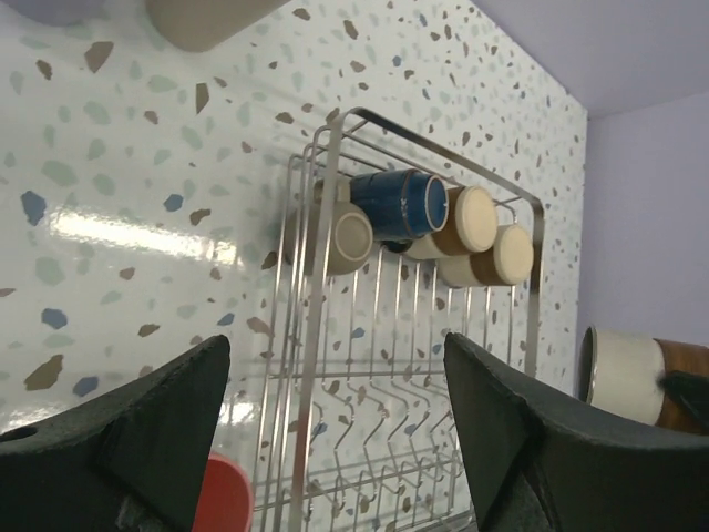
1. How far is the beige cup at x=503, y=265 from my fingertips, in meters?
0.335 m.
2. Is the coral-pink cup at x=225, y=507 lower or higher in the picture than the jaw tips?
In the picture, the coral-pink cup at x=225, y=507 appears lower than the jaw tips.
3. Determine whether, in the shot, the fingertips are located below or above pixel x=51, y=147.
In the shot, the fingertips are below pixel x=51, y=147.
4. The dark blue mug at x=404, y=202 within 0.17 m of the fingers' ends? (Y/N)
N
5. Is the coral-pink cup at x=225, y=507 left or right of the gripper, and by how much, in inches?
For the coral-pink cup at x=225, y=507: 3.1 in to the left.
